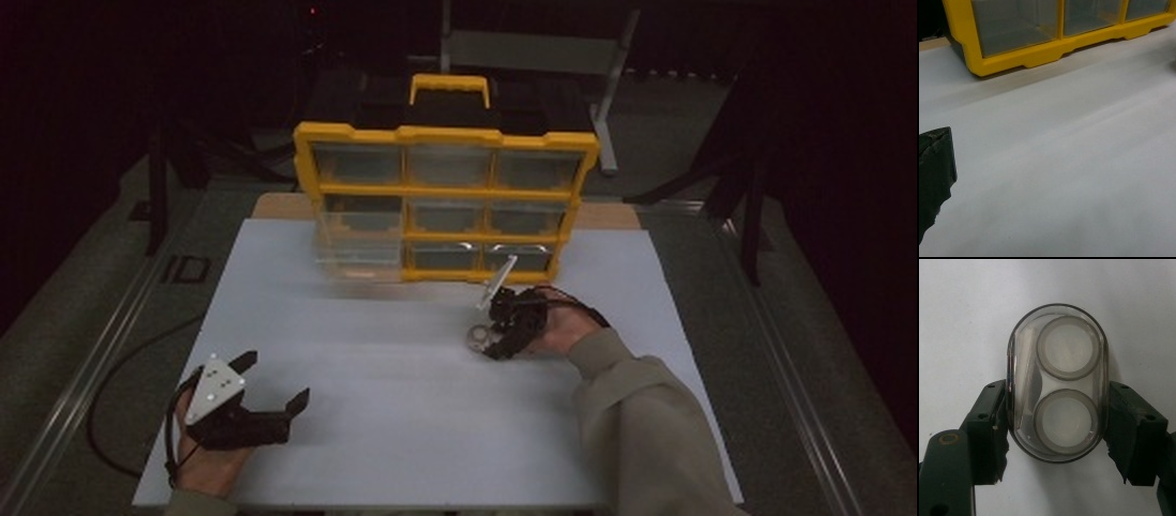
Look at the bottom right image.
As for the spot at (951, 418) and the spot at (1066, 426), the farther away is the spot at (951, 418).
The estimated distance from the spot at (1066, 426) to the spot at (1058, 407) is 0.007 metres.
The estimated depth of the spot at (986, 496) from the camera is 0.121 metres.
